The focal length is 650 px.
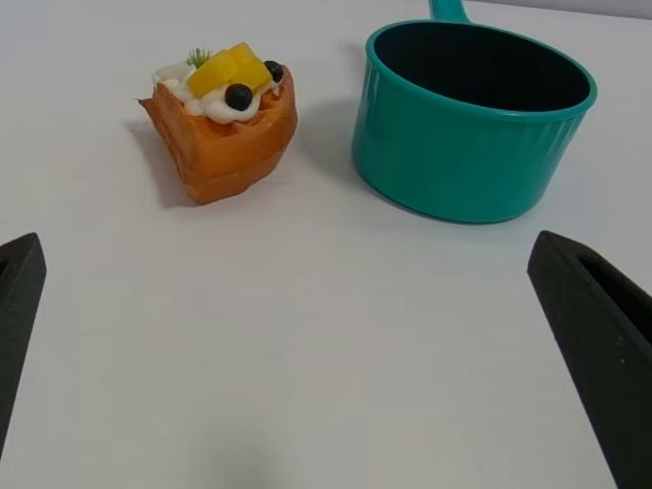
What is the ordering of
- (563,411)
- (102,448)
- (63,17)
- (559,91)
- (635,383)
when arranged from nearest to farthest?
(635,383) < (102,448) < (563,411) < (559,91) < (63,17)

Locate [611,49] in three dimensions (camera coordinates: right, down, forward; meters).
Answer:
(0.235, -0.162, 0.579)

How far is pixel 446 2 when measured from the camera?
0.391 metres

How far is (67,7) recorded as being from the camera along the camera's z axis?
0.494 metres

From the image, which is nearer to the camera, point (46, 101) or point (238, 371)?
point (238, 371)

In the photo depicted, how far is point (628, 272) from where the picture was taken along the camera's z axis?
0.326 metres

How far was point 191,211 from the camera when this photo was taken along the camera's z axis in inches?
12.15

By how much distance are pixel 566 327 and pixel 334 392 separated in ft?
0.434

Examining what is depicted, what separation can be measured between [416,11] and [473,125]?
33.2cm

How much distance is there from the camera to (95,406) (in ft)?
0.692

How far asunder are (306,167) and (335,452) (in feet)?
0.597

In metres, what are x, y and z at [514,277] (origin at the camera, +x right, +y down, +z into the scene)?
(0.085, 0.016, 0.307)

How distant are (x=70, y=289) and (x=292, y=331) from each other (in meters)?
0.092

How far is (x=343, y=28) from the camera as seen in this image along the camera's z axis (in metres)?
0.536

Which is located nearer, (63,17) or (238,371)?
(238,371)

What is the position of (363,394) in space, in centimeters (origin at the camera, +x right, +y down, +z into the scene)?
(1.3, 5.5, 23.6)

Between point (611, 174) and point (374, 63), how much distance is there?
17.1cm

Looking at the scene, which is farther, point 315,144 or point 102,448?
point 315,144

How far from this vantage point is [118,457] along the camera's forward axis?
197 millimetres

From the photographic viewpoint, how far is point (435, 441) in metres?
0.225

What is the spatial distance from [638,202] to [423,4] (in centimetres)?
31.3

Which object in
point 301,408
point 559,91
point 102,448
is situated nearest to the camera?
point 102,448

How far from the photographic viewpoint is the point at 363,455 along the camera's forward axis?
215mm
